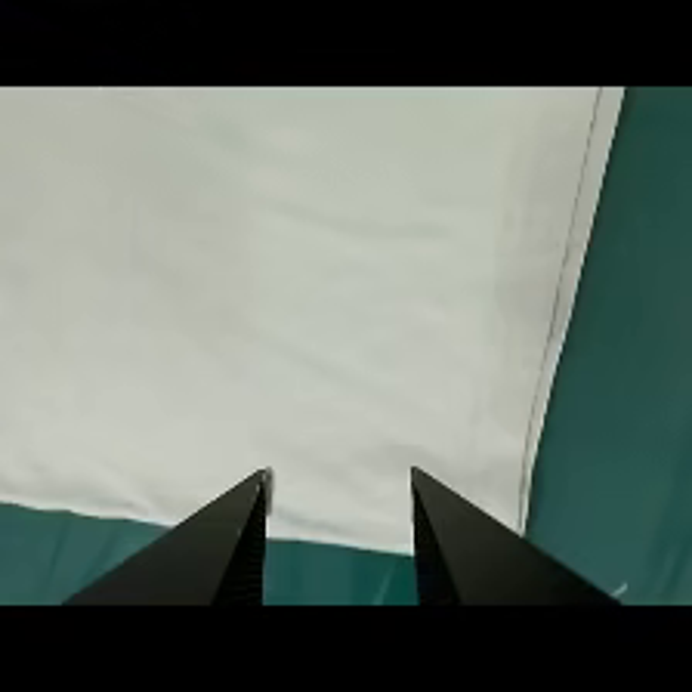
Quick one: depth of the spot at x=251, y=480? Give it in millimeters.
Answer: 160mm
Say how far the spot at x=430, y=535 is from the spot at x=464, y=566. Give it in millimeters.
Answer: 21mm
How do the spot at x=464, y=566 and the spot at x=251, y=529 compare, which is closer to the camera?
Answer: The spot at x=464, y=566
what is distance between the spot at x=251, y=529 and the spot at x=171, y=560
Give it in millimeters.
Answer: 29mm
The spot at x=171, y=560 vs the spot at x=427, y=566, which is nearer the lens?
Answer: The spot at x=171, y=560
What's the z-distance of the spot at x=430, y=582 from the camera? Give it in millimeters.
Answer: 143mm
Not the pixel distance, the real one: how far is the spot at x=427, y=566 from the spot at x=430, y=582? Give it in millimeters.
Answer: 4mm
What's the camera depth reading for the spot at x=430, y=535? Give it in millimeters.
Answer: 138mm
